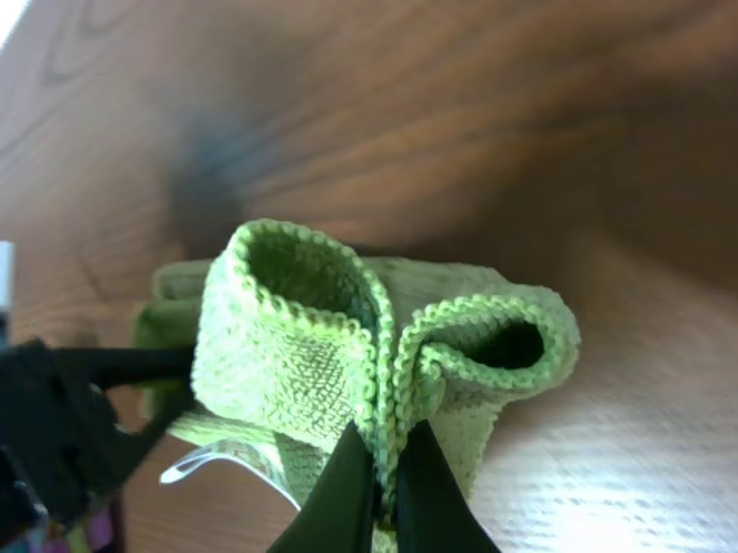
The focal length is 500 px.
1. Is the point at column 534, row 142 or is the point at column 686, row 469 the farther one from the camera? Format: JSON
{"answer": "point at column 534, row 142"}
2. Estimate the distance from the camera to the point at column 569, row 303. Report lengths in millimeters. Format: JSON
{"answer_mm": 158}
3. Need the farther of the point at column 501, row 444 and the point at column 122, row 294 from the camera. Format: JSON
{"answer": "point at column 122, row 294"}
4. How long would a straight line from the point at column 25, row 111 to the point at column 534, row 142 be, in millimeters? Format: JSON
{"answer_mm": 533}
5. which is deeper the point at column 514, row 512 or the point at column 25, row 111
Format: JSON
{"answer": "point at column 25, row 111"}
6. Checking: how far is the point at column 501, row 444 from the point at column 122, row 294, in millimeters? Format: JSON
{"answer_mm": 293}
